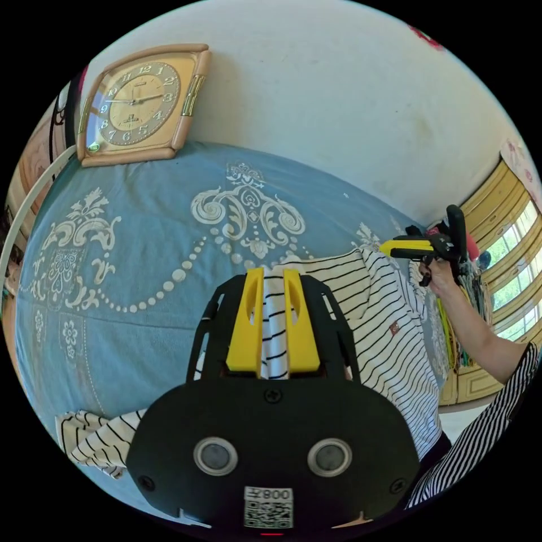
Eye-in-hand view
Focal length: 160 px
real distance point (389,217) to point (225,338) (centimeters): 97.2
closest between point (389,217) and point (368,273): point (368,273)
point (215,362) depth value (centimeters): 6.2
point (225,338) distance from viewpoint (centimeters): 7.2
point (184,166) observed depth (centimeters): 32.7
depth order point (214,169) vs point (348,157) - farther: point (348,157)
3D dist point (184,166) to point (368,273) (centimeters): 57.1
